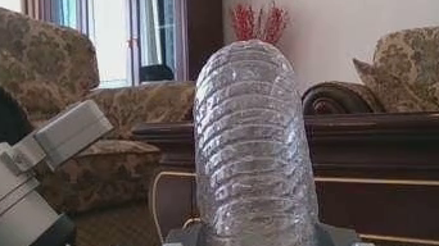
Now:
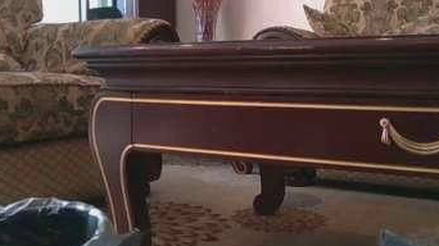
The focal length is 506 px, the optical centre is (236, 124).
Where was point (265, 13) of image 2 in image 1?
[313, 64]
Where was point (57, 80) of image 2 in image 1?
[115, 148]
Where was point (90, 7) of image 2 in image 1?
[142, 66]
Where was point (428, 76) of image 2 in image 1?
out of view
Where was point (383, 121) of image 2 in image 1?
out of view
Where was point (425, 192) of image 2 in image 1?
out of view
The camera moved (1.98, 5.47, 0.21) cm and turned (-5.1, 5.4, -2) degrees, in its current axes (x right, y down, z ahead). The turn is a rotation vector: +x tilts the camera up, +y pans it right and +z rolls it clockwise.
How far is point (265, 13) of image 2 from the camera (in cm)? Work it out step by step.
Match in image 1: (313, 64)
Lens distortion: small
Corrected for the turn = (313, 64) rotated by (5.1, -5.4, 2) degrees = (268, 20)
Shift in y = 20 - 13 = 7 px, too small to triangulate
Depth ~ 314.3 cm
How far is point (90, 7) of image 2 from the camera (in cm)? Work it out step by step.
Match in image 1: (142, 66)
Lens distortion: small
Corrected for the turn = (142, 66) rotated by (5.1, -5.4, 2) degrees = (93, 14)
Shift in y = 14 - 7 = 7 px, too small to triangulate
Depth ~ 336.3 cm
